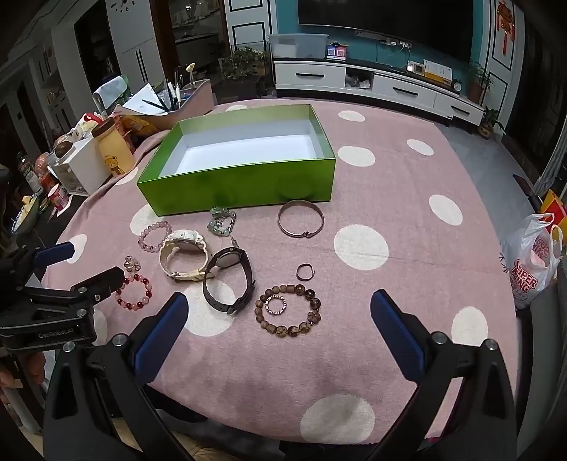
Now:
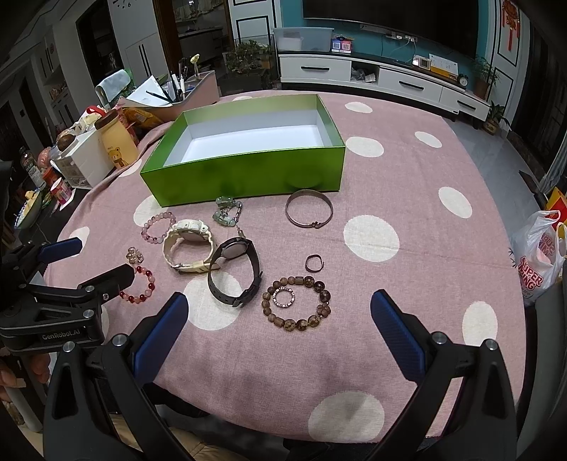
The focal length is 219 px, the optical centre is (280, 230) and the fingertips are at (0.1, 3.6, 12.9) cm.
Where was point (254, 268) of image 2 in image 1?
[248, 277]
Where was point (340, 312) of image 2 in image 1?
[330, 319]
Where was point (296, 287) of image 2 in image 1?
[287, 295]
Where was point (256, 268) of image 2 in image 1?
[249, 277]
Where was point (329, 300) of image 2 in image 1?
[319, 307]
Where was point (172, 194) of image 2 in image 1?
[168, 203]
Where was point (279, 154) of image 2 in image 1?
[271, 166]
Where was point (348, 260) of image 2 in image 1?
[338, 269]
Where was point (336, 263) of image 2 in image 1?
[326, 272]
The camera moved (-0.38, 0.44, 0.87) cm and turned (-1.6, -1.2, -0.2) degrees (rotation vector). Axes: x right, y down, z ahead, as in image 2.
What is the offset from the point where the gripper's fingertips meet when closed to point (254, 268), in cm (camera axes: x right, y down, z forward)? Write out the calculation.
Same point in image 1: (248, 277)
Lens distortion: small
Corrected for the turn = (248, 277) rotated by (1.6, 1.2, 0.2) degrees = (253, 270)
Shift in y = 270 − 268 = 2 px, too small to triangulate
Depth by eye ≈ 23.1 cm
Right of the camera = (x − centre x) × depth / focal length = (254 − 280) × 23.1 / 219 = -2.7 cm
Down from the camera = (y − centre y) × depth / focal length = (268 − 230) × 23.1 / 219 = 4.0 cm
From the fingertips = (right, down, depth) − fingertips = (-2.7, 4.0, 23.1) − (0.1, 3.6, 12.9) = (-2.8, 0.4, 10.2) cm
Between the fingers? no
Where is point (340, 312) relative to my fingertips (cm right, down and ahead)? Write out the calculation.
Same point in image 1: (330, 319)
Lens distortion: small
Corrected for the turn = (330, 319) rotated by (1.6, 1.2, 0.2) degrees = (334, 313)
Shift in x = 334 − 340 = -6 px, too small to triangulate
Depth by eye ≈ 20.1 cm
Right of the camera ≈ 6.0 cm
Down from the camera ≈ 8.2 cm
From the fingertips = (right, down, depth) − fingertips = (6.0, 8.2, 20.1) − (0.1, 3.6, 12.9) = (5.9, 4.6, 7.2) cm
Between the fingers? no
